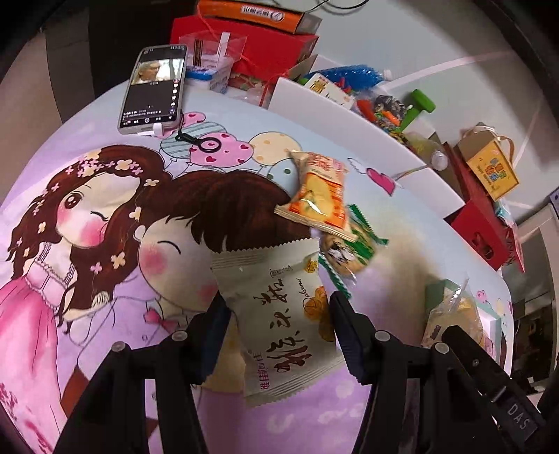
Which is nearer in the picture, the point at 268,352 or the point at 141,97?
the point at 268,352

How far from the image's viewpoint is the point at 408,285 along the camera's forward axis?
0.691ft

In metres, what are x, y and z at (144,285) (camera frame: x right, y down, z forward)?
(-0.098, 0.041, 0.129)

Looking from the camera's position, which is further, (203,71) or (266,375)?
(203,71)

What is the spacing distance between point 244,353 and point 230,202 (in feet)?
0.421

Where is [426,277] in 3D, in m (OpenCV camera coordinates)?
(0.192, 0.063, 0.227)

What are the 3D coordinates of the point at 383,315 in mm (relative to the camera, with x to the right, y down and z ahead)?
(104, 87, 183)

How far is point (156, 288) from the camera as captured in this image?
0.431ft

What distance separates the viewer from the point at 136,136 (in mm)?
187

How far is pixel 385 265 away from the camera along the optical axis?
21.1 cm

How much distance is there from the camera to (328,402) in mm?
130

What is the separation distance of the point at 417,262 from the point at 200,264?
0.250 m

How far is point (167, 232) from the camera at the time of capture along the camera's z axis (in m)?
0.152

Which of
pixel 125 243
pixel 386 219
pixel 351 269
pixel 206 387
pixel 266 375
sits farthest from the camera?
pixel 386 219

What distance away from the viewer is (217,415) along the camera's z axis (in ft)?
0.340

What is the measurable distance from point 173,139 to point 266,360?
0.224 metres

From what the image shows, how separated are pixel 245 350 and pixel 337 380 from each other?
0.106m

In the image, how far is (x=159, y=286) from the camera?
0.436ft

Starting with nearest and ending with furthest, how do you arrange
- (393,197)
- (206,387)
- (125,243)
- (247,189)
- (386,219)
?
(206,387)
(125,243)
(247,189)
(386,219)
(393,197)

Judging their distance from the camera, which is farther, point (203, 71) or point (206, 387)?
point (203, 71)

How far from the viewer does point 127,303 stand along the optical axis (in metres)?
0.120

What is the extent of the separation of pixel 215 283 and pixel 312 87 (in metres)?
0.382

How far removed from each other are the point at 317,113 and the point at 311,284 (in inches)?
10.99
